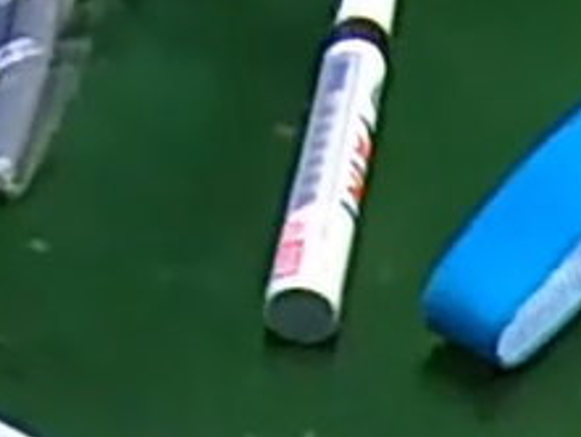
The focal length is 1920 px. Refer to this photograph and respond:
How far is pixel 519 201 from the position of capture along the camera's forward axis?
0.376 meters

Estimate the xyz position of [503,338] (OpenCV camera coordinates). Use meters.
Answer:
(0.040, 0.023, 0.370)

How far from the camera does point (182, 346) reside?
0.393m

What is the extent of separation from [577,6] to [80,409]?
20.0 cm

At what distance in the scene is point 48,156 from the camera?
0.447 m

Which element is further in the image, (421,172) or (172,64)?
(172,64)

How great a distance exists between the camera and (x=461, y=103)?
1.529ft

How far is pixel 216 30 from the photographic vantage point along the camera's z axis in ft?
1.665

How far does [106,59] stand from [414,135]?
0.291 feet

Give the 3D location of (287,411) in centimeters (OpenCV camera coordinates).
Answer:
(0.0, 3.8, 37.5)

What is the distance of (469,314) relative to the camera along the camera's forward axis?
37.4cm

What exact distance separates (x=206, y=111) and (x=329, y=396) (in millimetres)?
122

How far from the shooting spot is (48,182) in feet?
1.445

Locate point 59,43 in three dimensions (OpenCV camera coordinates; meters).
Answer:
(-0.058, -0.044, 0.479)

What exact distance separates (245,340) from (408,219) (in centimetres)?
5.3

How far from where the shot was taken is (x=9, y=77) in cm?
46.6

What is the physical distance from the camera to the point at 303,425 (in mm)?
371

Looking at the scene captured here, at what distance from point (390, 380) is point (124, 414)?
0.053 meters

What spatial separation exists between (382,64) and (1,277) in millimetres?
107
